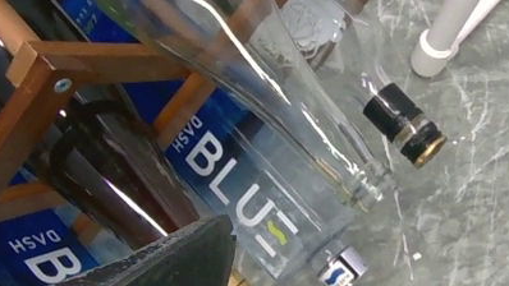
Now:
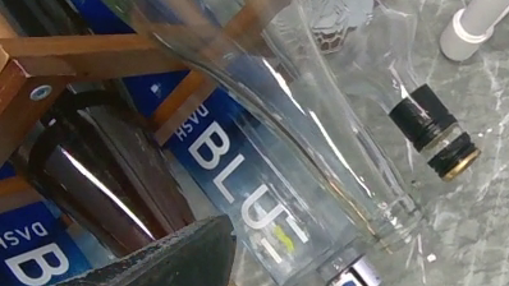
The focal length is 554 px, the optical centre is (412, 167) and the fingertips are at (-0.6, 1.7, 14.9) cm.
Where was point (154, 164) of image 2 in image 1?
[158, 165]
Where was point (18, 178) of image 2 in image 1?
[34, 181]
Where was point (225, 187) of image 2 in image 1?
[220, 190]
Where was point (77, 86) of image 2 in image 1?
[88, 93]
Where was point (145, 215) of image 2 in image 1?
[155, 209]
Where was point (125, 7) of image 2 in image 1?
[133, 21]
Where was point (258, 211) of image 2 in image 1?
[252, 209]
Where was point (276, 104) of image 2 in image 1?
[265, 99]
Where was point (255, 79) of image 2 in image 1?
[243, 76]
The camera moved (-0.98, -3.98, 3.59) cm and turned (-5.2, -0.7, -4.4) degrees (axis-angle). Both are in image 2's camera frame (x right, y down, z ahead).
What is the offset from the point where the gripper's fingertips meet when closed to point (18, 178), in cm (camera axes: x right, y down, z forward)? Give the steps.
Same point in image 1: (34, 181)
Lens distortion: small
Corrected for the turn = (34, 181) rotated by (5.2, 0.7, 4.4) degrees = (44, 102)
Shift in y = 102 - 178 = -76 px
Pixels from centre = 102 - 167 = -65 px
Depth = (focal length * move down - pixels from centre * move ahead) / shift = (554 * (-3.98) - (-65) * 3.59) / (-76) = (-2204.92 - (-233.35)) / (-76) = -1971.57 / (-76) = 25.9 cm
Right of the camera ≈ -18.7 cm
Down from the camera ≈ 0.5 cm
From the fingertips = (right, down, depth) - fingertips = (-18.7, 0.5, 25.9) - (-0.6, 1.7, 14.9) = (-18.1, -1.2, 11.0) cm
Between the fingers? no
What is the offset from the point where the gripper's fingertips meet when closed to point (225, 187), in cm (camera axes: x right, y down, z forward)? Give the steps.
Same point in image 1: (220, 190)
Lens distortion: small
Corrected for the turn = (220, 190) rotated by (5.2, 0.7, 4.4) degrees = (228, 125)
Shift in y = 125 - 187 = -62 px
Pixels from centre = 125 - 167 = -42 px
Depth = (focal length * move down - pixels from centre * move ahead) / shift = (554 * (-3.98) - (-42) * 3.59) / (-62) = (-2204.92 - (-150.78)) / (-62) = -2054.14 / (-62) = 33.1 cm
Right of the camera = (x - centre x) * depth / focal length = (225 - 412) * 33.1 / 554 = -11.2 cm
Down from the camera = (y - centre y) * depth / focal length = (187 - 167) * 33.1 / 554 = 1.2 cm
From the fingertips = (right, down, depth) - fingertips = (-11.2, 1.2, 33.1) - (-0.6, 1.7, 14.9) = (-10.6, -0.5, 18.2) cm
Between the fingers? no
